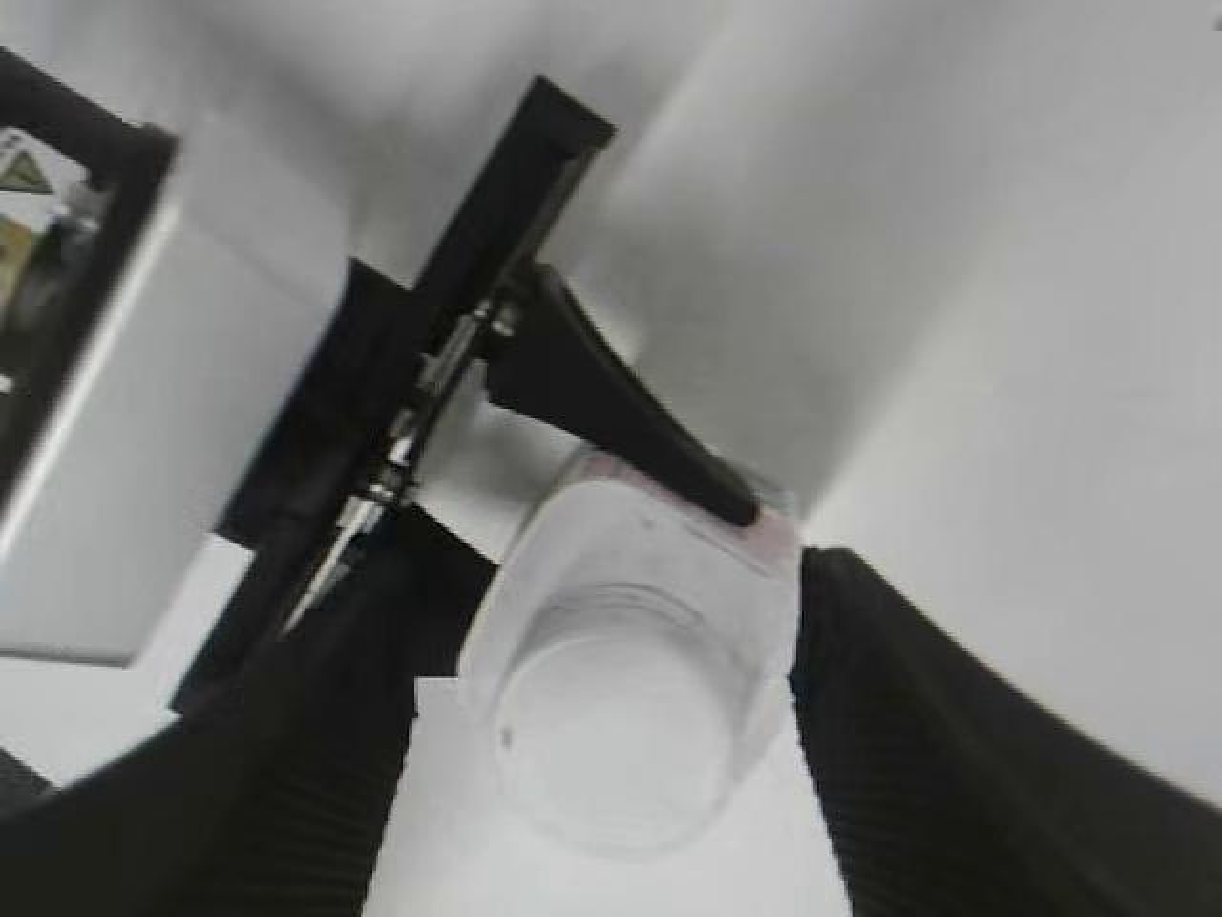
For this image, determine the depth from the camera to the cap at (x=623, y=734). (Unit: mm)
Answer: 143
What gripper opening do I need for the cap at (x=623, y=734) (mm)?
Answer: 59
